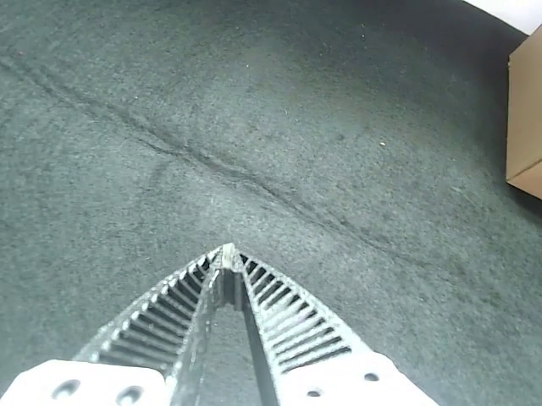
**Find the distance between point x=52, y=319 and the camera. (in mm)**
I'd say 151 millimetres.

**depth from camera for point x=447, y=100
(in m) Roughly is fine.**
Close to 0.27 metres.

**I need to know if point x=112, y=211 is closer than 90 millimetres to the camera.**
No.

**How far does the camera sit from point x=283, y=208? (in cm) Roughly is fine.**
Approximately 19 centimetres.

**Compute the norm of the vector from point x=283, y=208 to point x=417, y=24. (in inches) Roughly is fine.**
~8 inches

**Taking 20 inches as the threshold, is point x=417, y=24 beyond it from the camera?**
No.

